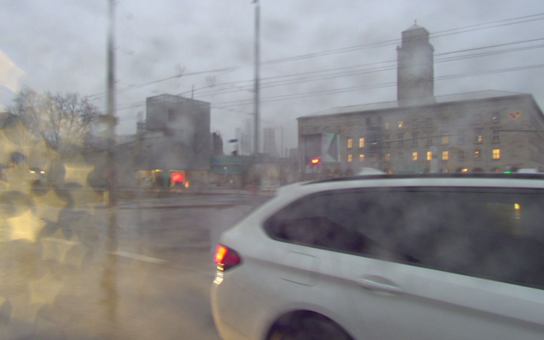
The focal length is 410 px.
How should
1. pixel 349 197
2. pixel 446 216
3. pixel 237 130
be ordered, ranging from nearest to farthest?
pixel 446 216, pixel 349 197, pixel 237 130

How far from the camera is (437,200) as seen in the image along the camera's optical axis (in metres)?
2.23

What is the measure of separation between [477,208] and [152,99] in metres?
62.6

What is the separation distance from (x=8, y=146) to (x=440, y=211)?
182 feet

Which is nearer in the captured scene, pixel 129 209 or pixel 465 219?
pixel 465 219

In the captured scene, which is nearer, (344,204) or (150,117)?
(344,204)

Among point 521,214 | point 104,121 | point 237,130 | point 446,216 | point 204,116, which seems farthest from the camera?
point 204,116

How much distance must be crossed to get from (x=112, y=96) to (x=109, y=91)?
0.86 feet

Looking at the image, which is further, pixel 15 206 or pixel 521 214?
pixel 15 206

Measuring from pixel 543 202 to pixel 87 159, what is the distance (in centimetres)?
7727

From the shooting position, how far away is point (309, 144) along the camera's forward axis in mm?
63849

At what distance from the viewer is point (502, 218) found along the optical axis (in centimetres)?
196

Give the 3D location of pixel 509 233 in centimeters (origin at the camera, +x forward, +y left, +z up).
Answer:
(295, -159, -42)

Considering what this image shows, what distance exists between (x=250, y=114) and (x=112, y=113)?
1268 centimetres

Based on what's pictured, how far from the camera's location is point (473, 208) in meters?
2.14

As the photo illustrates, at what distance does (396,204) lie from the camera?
2412mm

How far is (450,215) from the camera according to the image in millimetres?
2269

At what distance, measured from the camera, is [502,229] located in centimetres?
299

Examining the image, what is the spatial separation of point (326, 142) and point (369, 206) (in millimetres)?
66511

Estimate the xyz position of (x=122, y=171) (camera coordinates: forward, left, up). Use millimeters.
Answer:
(65141, 24393, -279)

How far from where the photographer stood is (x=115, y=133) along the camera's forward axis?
18.6 meters

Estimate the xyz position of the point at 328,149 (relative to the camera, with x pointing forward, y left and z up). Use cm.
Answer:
(6328, -833, 307)

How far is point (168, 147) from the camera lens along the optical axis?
5942cm
